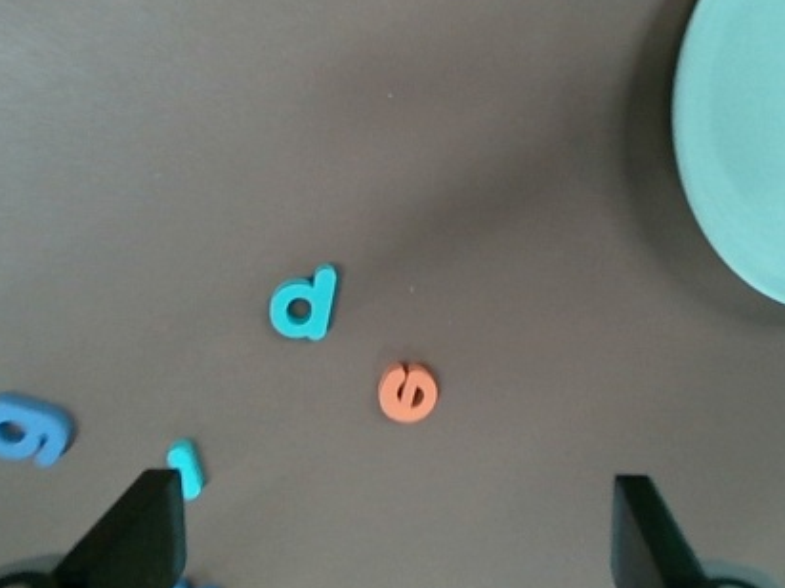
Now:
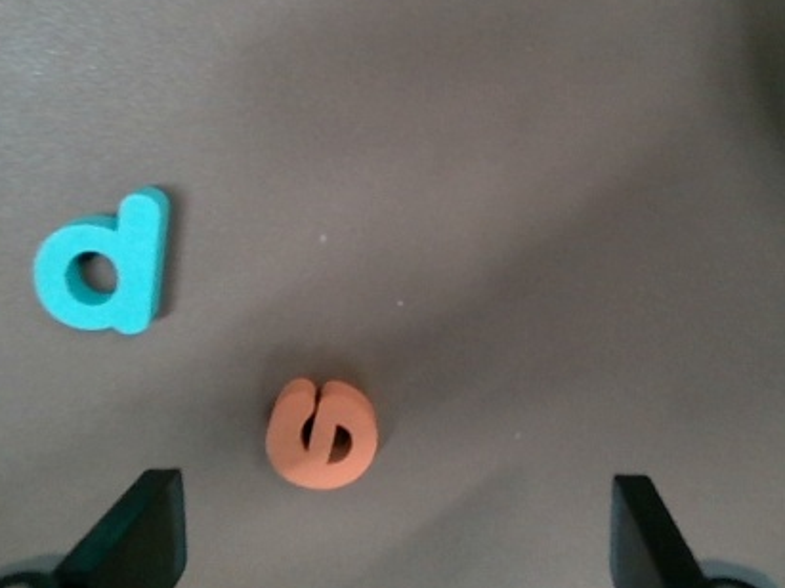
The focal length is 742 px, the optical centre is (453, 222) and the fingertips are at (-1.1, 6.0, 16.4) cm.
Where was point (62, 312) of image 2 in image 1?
[282, 329]
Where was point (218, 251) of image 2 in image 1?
[358, 294]
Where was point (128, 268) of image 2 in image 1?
[317, 306]
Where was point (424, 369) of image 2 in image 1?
[461, 357]
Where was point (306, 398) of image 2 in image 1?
[400, 372]
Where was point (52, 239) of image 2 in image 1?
[281, 292]
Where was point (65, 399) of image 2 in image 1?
[277, 376]
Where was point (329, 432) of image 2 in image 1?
[412, 390]
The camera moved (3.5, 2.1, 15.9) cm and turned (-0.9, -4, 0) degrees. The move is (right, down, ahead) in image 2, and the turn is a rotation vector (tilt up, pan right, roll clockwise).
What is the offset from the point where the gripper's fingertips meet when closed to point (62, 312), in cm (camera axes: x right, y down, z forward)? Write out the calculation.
In image 1: (282, 329)
Lens distortion: small
With the camera's turn undone = (282, 329) rotated by (0.9, 4, 0) degrees = (336, 316)
Disparity in x = 336 - 62 = 274 px
Pixels from centre = 336 - 453 = -117 px
Depth = (focal length * move right - pixels from centre * move ahead) / disparity = (742 * 3.5 - (-117) * 15.9) / 274 = (2597 - (-1860.3)) / 274 = 4457.3 / 274 = 16.3 cm
Right of the camera = (x - centre x) * depth / focal length = (62 - 453) * 16.3 / 742 = -8.6 cm
Down from the camera = (y - centre y) * depth / focal length = (312 - 222) * 16.3 / 742 = 2.0 cm
From the fingertips = (right, down, depth) - fingertips = (-8.6, 2.0, 16.3) - (-1.1, 6.0, 16.4) = (-7.5, -4.0, -0.1) cm
Between the fingers? no
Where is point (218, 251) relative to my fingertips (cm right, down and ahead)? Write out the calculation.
In image 1: (358, 294)
Lens distortion: small
With the camera's turn undone = (358, 294) rotated by (0.9, 4, 0) degrees = (410, 282)
Disparity in x = 410 - 218 = 192 px
Pixels from centre = 410 - 453 = -43 px
Depth = (focal length * move right - pixels from centre * move ahead) / disparity = (742 * 3.5 - (-43) * 15.9) / 192 = (2597 - (-683.7)) / 192 = 3280.7 / 192 = 17.1 cm
Right of the camera = (x - centre x) * depth / focal length = (218 - 453) * 17.1 / 742 = -5.4 cm
Down from the camera = (y - centre y) * depth / focal length = (251 - 222) * 17.1 / 742 = 0.7 cm
From the fingertips = (right, down, depth) - fingertips = (-5.4, 0.7, 17.1) - (-1.1, 6.0, 16.4) = (-4.3, -5.3, 0.7) cm
Between the fingers? no
